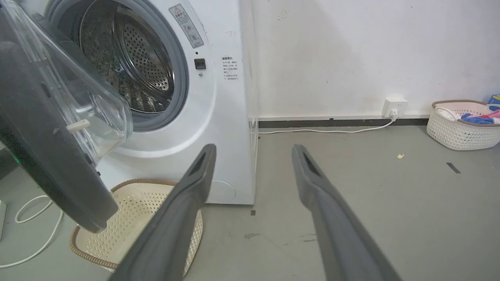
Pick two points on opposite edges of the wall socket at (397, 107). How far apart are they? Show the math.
Actual span ~ 10.9 cm
Edge pixels: (383, 107), (406, 107)
Apparent span = 406 - 383 = 23 px
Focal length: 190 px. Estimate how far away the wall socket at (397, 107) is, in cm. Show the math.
Distance = focal length * actual span / apparent span = 190 * 10.9 / 23 = 90.0 cm
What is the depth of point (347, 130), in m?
1.007
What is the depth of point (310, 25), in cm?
78.9
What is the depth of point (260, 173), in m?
0.805
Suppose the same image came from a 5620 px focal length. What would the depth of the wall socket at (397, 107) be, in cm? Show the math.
Distance = focal length * actual span / apparent span = 5620 * 10.9 / 23 = 2663.4 cm
